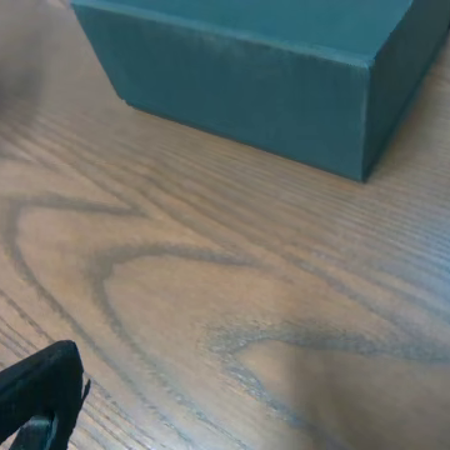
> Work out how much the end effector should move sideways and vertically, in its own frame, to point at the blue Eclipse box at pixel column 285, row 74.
Right 0.006m / up 0.055m.
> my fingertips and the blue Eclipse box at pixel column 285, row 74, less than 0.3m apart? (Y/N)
Y.
